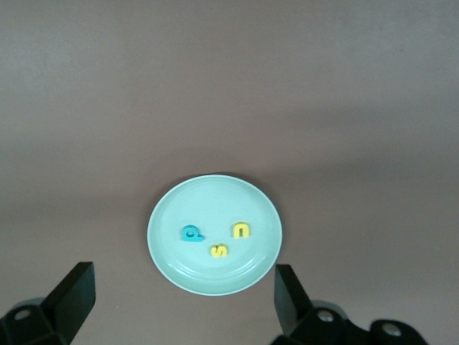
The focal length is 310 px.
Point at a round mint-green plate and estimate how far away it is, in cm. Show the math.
Location: (215, 225)
Opposite edges: (147, 235), (281, 235)
Size in the image = 281 - 147 = 134 px
Real size ≈ 19.8 cm
Distance from the camera = focal length * real size / size in the image = 310 * 19.8 / 134 = 45.8 cm
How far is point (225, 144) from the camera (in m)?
0.44
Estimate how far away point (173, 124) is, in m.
0.43
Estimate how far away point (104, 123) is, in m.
0.43
